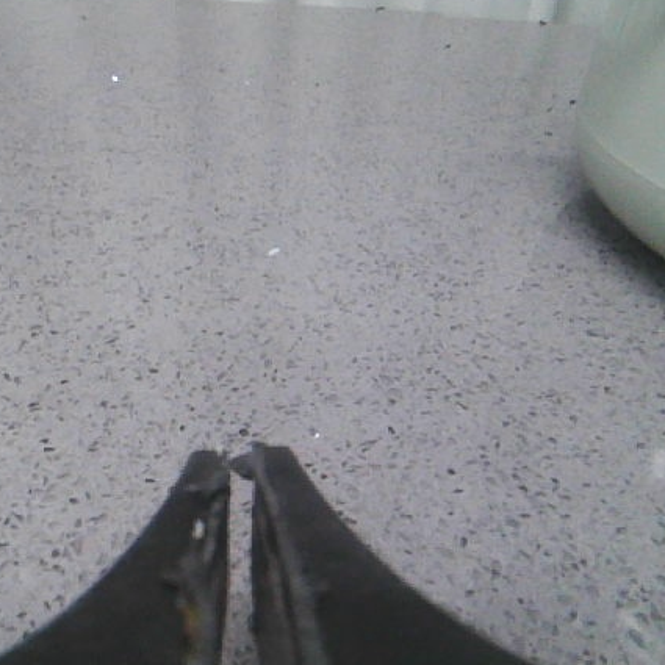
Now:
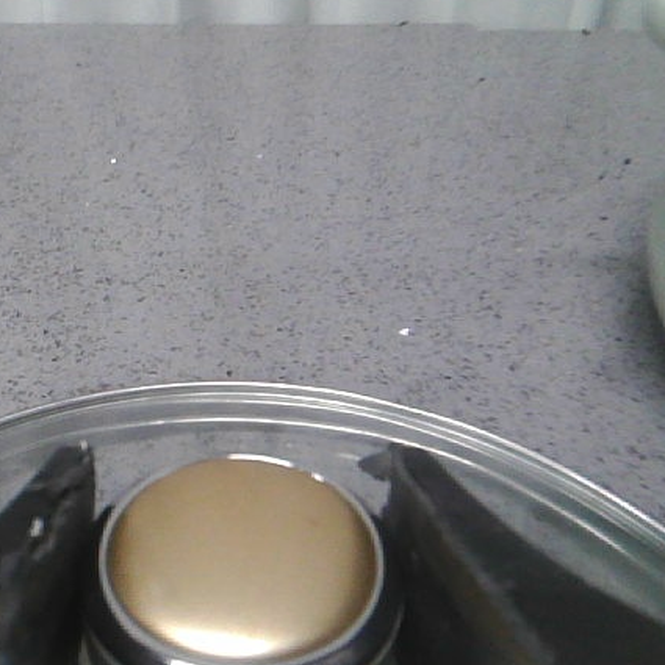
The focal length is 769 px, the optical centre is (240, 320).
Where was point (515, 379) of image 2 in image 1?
[465, 222]
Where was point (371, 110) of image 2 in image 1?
[348, 60]
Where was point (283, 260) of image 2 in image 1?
[266, 145]
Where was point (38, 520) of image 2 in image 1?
on the gripper
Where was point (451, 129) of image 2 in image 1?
[419, 75]
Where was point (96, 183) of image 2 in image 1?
[98, 91]
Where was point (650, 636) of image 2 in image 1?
on the gripper
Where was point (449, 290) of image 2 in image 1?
[412, 169]
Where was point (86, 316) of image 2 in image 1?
[89, 169]
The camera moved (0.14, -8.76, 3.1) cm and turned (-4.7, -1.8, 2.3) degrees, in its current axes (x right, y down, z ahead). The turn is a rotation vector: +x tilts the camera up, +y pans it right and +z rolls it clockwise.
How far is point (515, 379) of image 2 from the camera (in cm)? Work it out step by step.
Match in image 1: (465, 222)
Lens distortion: small
With the camera's turn undone = (465, 222) rotated by (4.7, 1.8, -2.3) degrees = (489, 146)
Shift in y = 146 - 379 = -233 px
Pixels from centre = 146 - 320 = -174 px
Depth = (focal length * move down - pixels from centre * move ahead) / shift = (769 * (-8.76) - (-174) * 3.1) / (-233) = (-6736.44 - (-539.4)) / (-233) = -6197.04 / (-233) = 26.6 cm
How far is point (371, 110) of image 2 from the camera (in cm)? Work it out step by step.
Match in image 1: (348, 60)
Lens distortion: small
With the camera's turn undone = (348, 60) rotated by (4.7, 1.8, -2.3) degrees = (364, -19)
Shift in y = -19 - 110 = -129 px
Pixels from centre = -19 - 320 = -339 px
Depth = (focal length * move down - pixels from centre * move ahead) / shift = (769 * (-8.76) - (-339) * 3.1) / (-129) = (-6736.44 - (-1050.9)) / (-129) = -5685.54 / (-129) = 44.1 cm
